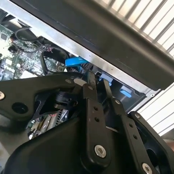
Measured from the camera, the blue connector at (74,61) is 0.163 m away.
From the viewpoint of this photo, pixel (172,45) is 0.293 m away.
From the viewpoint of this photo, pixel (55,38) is 0.142 m away.
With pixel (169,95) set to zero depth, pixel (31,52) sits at -0.061 m.
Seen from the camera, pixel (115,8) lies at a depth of 0.261 m.
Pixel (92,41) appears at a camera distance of 0.140 m.
